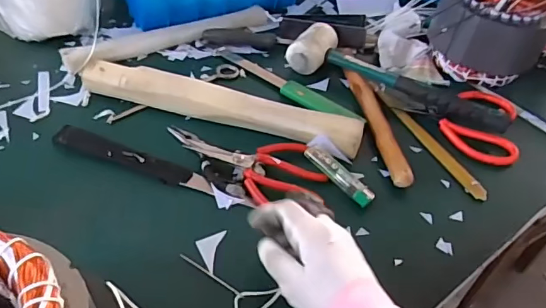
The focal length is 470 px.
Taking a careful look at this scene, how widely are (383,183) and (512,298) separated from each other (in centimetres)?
92.7

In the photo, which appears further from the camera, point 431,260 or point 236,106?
point 236,106

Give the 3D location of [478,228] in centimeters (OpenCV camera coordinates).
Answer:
(20.8, 7.6, 47.2)

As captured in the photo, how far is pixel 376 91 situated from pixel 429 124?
82mm

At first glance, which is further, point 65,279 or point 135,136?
point 135,136

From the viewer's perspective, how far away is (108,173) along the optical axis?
0.47 m

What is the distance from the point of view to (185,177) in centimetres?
48.7

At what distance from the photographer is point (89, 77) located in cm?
55.8

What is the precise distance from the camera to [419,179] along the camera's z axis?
51.5 cm

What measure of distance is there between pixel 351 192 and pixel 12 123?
386 mm

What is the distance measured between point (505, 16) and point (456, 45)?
2.52 inches

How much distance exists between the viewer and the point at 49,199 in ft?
1.44

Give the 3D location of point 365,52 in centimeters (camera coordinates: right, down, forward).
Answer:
(13.7, -15.0, 69.3)

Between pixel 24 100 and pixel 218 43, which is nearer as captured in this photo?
pixel 24 100

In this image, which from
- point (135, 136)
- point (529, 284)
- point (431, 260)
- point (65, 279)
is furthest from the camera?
point (529, 284)

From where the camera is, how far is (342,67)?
0.64 meters

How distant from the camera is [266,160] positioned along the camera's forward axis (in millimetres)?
497

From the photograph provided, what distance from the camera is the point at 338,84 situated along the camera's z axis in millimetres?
629

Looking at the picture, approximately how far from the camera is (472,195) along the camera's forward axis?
0.50m

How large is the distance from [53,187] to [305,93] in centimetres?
30.8

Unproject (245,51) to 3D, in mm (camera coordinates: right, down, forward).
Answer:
(-39, -144, 657)

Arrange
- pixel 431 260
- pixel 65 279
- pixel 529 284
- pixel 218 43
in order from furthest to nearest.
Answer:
pixel 529 284, pixel 218 43, pixel 431 260, pixel 65 279

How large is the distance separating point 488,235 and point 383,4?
0.42 meters
